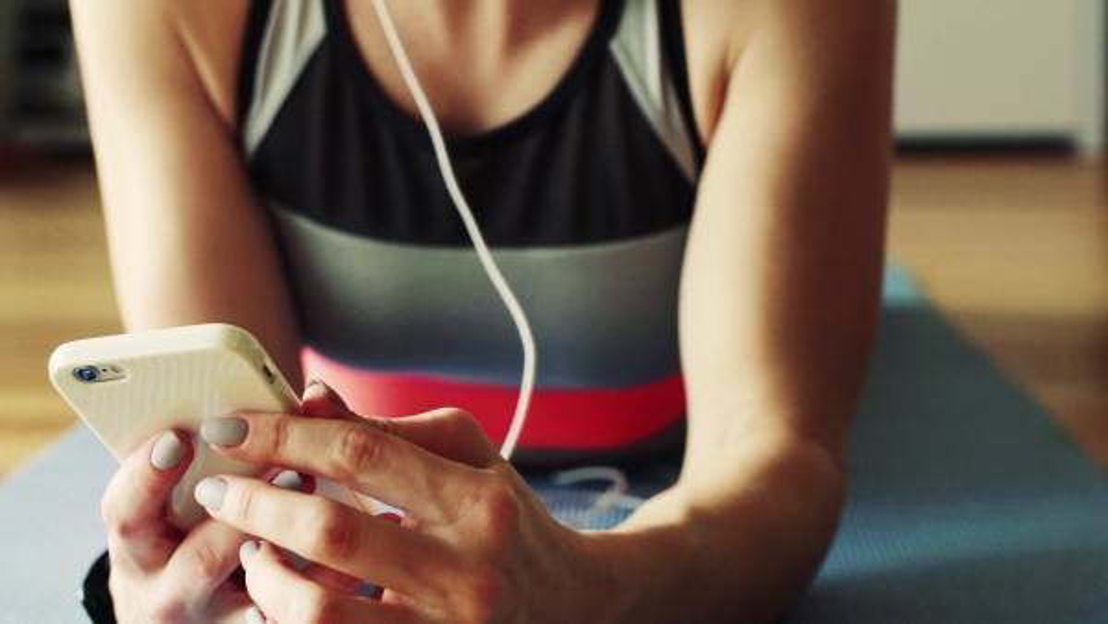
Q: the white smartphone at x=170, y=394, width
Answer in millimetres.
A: 74
